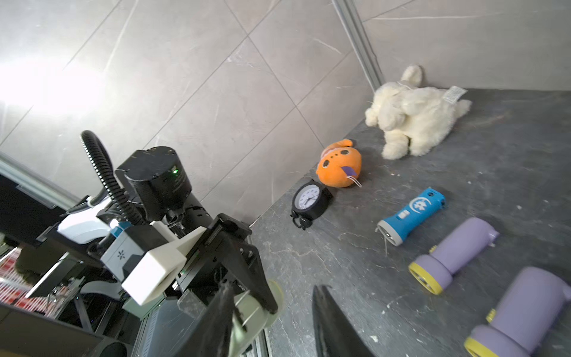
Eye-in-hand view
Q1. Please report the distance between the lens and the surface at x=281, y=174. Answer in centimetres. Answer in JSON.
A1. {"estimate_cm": 80.0}

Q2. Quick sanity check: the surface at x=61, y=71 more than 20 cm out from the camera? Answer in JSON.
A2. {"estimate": true}

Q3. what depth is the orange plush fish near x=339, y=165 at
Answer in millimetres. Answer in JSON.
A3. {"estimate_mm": 498}

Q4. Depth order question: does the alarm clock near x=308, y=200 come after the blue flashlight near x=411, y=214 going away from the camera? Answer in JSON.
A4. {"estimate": true}

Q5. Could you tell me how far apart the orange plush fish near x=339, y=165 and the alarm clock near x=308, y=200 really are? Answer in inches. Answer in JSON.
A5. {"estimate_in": 5.3}

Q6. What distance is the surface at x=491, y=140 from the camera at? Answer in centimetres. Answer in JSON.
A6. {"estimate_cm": 37.8}

